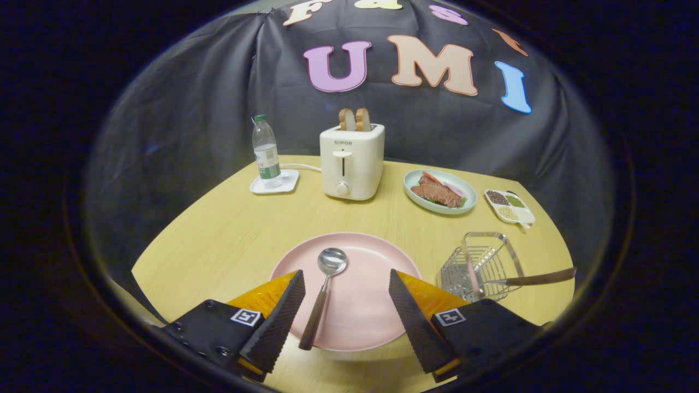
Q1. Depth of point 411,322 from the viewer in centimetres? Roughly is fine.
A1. 8

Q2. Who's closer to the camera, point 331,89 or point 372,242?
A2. point 372,242

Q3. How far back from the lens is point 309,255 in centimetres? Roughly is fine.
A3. 27

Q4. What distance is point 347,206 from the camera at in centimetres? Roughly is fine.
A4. 41

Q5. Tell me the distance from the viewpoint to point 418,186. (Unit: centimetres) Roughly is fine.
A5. 43

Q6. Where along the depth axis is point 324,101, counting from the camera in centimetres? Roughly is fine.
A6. 61

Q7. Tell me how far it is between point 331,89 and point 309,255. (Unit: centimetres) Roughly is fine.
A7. 69

